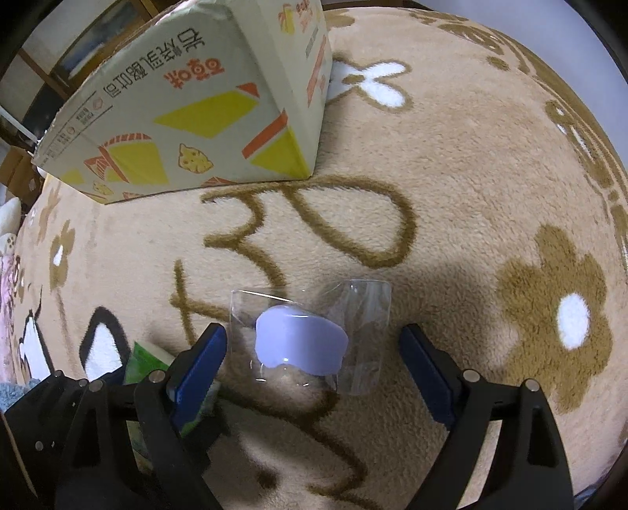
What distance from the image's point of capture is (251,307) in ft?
0.398

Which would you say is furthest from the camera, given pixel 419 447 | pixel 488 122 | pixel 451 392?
pixel 488 122

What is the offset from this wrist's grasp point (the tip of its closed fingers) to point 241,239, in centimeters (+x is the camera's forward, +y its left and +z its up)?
(0.3, 4.1, 4.8)

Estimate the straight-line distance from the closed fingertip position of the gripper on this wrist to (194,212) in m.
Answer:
0.107

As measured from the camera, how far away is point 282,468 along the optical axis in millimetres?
97

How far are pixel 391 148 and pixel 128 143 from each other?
15.0 centimetres

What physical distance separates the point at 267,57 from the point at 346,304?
0.107 m

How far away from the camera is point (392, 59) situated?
5.71 inches

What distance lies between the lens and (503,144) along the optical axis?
0.354 feet

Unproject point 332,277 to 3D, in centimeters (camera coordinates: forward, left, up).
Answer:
(11.5, -0.9, -0.8)

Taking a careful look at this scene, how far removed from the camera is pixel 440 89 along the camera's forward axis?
0.126 m

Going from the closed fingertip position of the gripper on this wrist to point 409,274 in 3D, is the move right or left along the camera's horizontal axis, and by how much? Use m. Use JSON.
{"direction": "right", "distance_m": 0.044}

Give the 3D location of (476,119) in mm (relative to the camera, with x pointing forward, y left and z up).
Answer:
(115, -110, 95)

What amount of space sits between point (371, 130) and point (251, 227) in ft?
0.306

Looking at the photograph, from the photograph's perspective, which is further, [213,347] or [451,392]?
[213,347]

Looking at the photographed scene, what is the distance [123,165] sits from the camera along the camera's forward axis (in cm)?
11.5

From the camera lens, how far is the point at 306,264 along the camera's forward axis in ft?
0.394

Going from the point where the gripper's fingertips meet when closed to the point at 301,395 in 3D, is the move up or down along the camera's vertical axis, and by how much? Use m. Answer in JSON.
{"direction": "down", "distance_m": 0.030}

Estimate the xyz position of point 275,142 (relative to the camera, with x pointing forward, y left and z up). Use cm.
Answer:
(9.9, 1.7, 5.3)

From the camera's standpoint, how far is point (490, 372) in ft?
0.284

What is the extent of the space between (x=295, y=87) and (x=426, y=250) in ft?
0.315

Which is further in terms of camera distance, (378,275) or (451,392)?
(378,275)

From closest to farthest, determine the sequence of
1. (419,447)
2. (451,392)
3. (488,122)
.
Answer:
(451,392) < (419,447) < (488,122)

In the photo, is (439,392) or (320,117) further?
(320,117)

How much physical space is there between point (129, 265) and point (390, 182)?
7.68 inches

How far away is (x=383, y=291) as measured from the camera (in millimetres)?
107

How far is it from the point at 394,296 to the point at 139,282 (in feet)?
0.557
